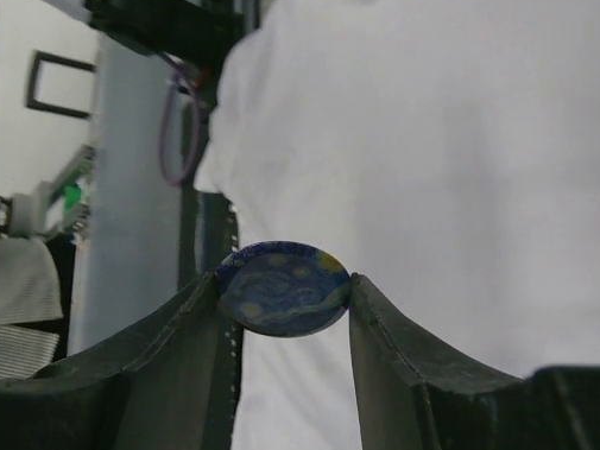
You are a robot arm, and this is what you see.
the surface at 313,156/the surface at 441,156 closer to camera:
The surface at 441,156
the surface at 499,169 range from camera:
10.3 inches
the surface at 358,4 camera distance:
14.7 inches
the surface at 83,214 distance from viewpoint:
34.8 inches
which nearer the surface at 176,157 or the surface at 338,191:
The surface at 338,191
